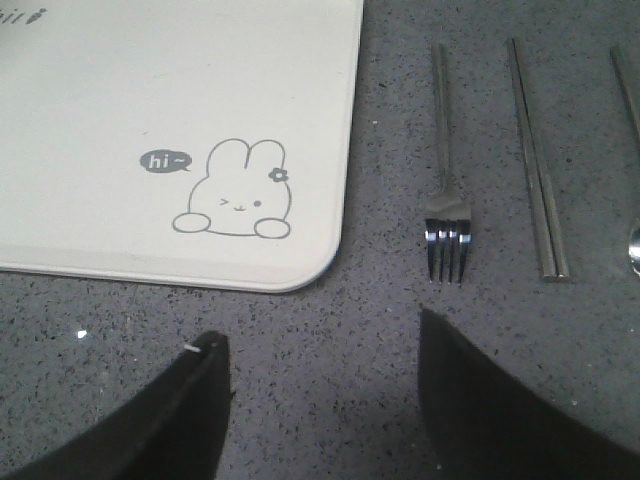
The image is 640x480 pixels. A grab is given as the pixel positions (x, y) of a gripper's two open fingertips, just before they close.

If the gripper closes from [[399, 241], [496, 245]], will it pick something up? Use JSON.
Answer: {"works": true}

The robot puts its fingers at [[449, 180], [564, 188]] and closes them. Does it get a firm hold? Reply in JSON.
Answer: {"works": false, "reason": "misses"}

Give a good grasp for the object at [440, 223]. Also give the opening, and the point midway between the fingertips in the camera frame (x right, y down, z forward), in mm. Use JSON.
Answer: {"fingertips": [[403, 240], [489, 250]], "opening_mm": 46, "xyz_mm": [70, 9, 268]}

